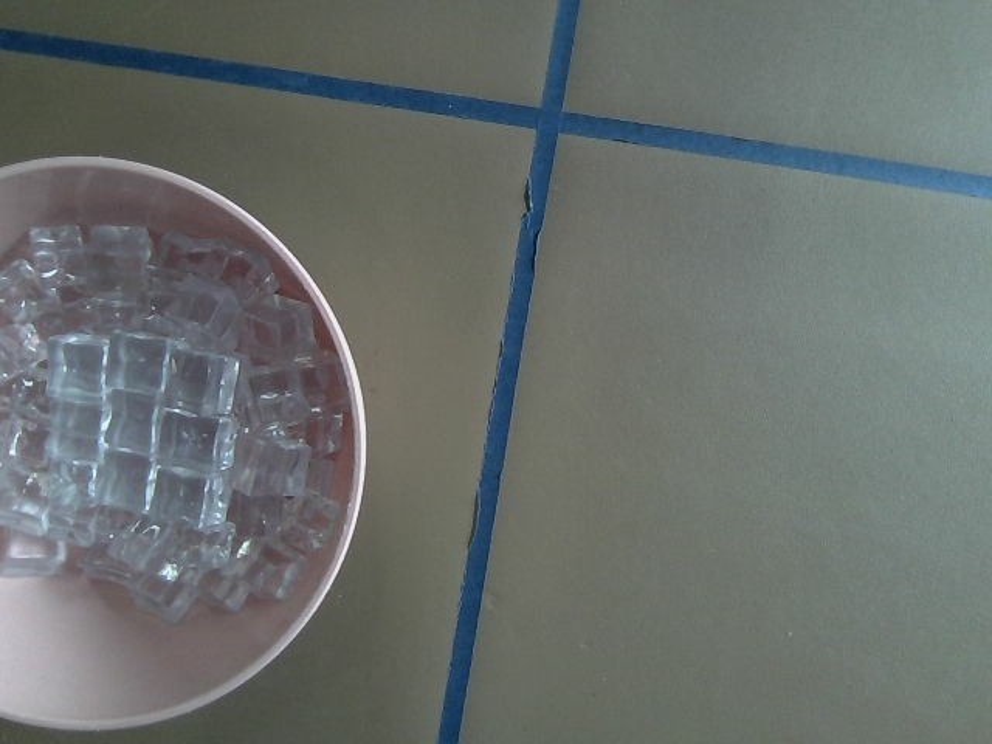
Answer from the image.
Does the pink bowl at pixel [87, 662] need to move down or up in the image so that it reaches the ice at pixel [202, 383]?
up
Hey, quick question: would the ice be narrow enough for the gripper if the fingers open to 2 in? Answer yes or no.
yes
